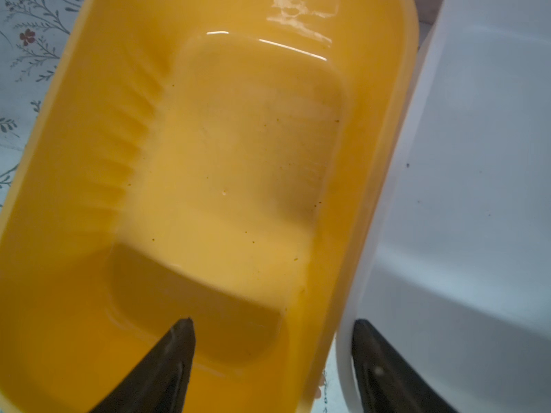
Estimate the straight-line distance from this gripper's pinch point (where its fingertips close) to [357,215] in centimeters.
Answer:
5.8

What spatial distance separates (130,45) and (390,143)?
0.557 feet

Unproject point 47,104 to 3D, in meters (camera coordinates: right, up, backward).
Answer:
(-0.125, 0.052, -0.123)

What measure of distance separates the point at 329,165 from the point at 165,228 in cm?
12.9

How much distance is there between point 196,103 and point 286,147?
0.076 metres

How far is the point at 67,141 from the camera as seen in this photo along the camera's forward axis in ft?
0.438

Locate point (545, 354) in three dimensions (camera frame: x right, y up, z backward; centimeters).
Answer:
(15.8, -8.1, -13.9)

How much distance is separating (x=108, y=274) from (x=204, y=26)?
0.186 m

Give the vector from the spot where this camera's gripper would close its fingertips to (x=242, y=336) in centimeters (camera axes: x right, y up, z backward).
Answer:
(-2.2, -3.6, -6.8)

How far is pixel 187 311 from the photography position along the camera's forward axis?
169 millimetres

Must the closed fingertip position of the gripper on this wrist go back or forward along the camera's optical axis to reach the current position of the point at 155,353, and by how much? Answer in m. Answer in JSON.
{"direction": "back", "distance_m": 0.023}

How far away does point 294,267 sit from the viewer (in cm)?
16.3

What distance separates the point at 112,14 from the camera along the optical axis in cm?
13.5

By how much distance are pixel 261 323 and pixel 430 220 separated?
0.429ft

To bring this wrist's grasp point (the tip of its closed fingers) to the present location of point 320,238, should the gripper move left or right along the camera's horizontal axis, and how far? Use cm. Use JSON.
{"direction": "right", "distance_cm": 3.1}

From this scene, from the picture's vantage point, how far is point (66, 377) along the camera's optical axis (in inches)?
5.20

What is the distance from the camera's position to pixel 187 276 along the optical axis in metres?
0.170

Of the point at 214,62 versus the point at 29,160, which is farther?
the point at 214,62

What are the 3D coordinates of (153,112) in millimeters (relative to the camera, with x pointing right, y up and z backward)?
(-93, 67, -174)

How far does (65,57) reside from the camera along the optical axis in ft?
0.408

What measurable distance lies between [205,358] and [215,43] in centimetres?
21.4

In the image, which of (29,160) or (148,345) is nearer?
(29,160)

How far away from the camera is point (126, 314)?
16.9 centimetres

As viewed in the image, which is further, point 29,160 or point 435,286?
point 435,286

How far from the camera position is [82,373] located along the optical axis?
137mm
